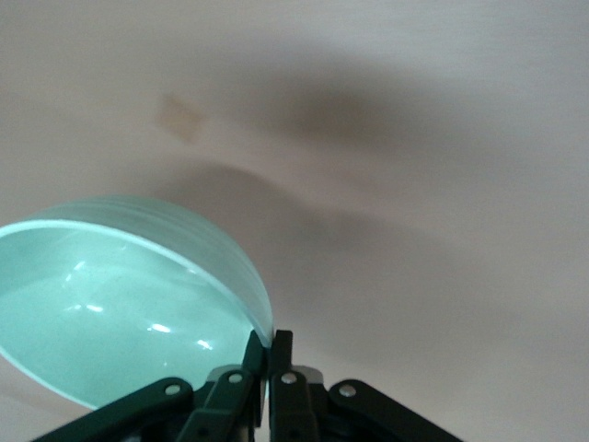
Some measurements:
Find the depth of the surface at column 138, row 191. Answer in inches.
roughly 10.4 in
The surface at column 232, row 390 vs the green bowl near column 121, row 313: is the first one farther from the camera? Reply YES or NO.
NO
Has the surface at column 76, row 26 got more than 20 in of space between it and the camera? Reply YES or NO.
NO
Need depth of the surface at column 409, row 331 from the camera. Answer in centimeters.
roughly 27.5 cm
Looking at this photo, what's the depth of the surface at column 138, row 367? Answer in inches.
roughly 7.4 in
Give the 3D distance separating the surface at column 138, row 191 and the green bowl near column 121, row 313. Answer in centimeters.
roughly 10.7 cm
